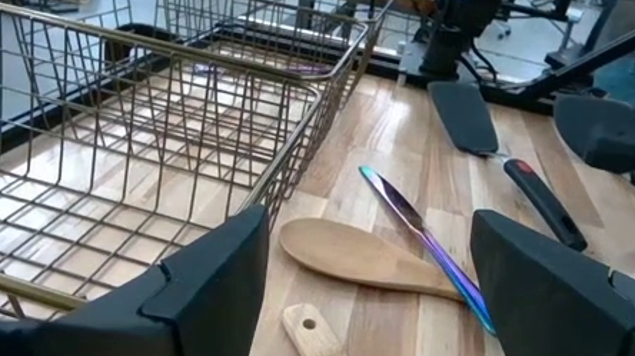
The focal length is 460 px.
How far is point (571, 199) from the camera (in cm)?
50.1
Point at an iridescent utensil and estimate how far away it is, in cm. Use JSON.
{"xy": [398, 205], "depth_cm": 42.5}
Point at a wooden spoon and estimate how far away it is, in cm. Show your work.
Position in the image: (338, 250)
Edge pixels: (279, 234), (450, 281)
Span in the image = √((450 − 279)² + (281 − 234)²) = 177 px
True span ≈ 13.5 cm
Depth = focal length × true span / span in the image = 460 × 13.5 / 177 = 35.1 cm
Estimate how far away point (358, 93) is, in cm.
68.4
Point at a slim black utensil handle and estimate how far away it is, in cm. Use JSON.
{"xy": [519, 172], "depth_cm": 48.1}
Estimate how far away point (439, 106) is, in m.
0.615
